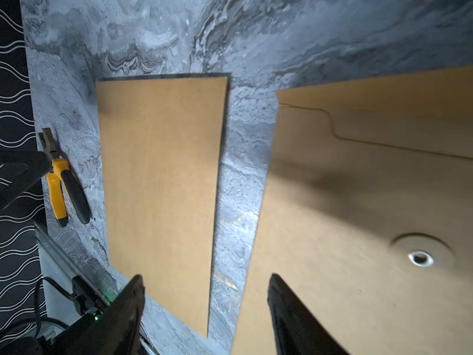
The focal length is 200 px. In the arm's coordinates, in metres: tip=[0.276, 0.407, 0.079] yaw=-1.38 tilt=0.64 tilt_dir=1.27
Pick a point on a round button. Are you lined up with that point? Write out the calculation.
Round button: pixel (420, 257)
Spot straight below the gripper: (258, 231)
Offset right in the picture: about 0.086 m
Offset up in the picture: about 0.010 m, after correcting for the viewing angle (in raw pixels, the point is below the landing spot)
Picture right, in the arm's axes = (cos(yaw), sin(yaw)) = (cos(-1.38), sin(-1.38)) = (0.190, -0.982)
Picture up, in the arm's axes = (-sin(yaw), cos(yaw)) = (0.982, 0.190)
Move = offset right * picture right + offset up * picture up = 0.086 * (0.190, -0.982) + 0.010 * (0.982, 0.190) = (0.026, -0.083) m
Target = tip + move = (0.276, 0.407) + (0.026, -0.083) = (0.302, 0.324) m
Distance to move = sqrt(0.026^2 + (-0.083)^2) = 0.087 m
Lined up (within 0.02 m)? 0.087 >= 0.02, so no
